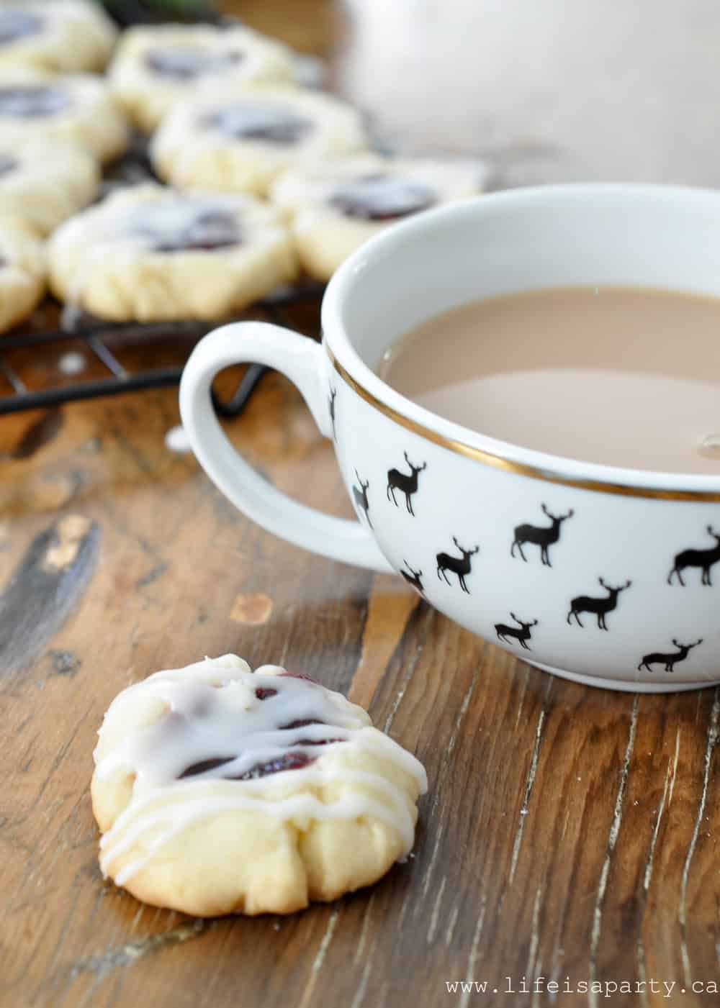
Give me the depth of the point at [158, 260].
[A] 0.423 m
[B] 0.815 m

[A]

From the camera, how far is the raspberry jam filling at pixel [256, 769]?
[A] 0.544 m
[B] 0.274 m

[B]

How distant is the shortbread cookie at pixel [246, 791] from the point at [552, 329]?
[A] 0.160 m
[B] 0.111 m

[B]

